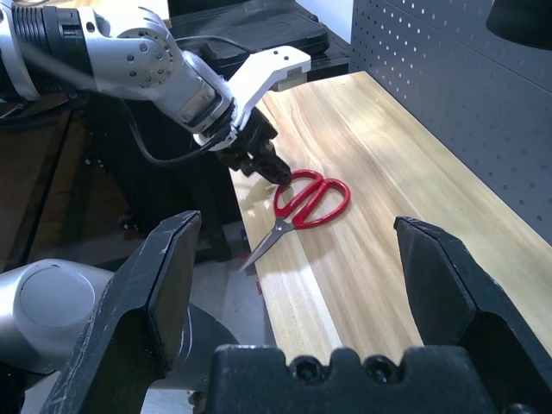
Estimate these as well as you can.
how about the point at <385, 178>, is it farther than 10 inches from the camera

yes

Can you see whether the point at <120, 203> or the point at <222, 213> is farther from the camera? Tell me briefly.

The point at <120, 203> is the more distant one.

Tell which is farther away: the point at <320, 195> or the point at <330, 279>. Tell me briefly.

The more distant is the point at <320, 195>.

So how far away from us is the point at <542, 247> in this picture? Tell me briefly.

Estimated at 13.0 inches.

